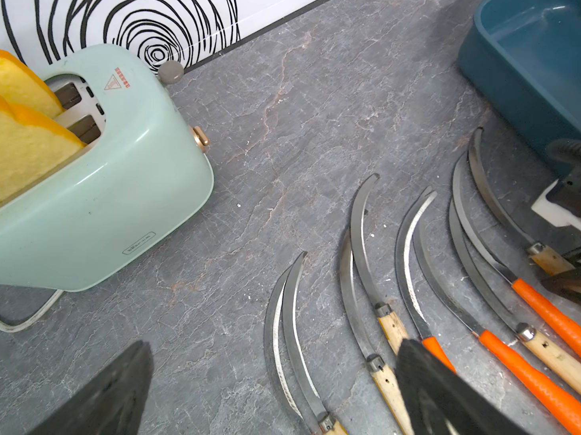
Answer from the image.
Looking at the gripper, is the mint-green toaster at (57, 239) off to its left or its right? Left
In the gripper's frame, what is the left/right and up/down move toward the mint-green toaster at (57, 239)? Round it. Left: 0.18 metres; down: 0.04 metres
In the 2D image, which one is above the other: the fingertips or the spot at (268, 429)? The fingertips
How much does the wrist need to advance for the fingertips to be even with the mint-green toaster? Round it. Approximately 0.12 metres
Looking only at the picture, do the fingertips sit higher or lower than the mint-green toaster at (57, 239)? Lower
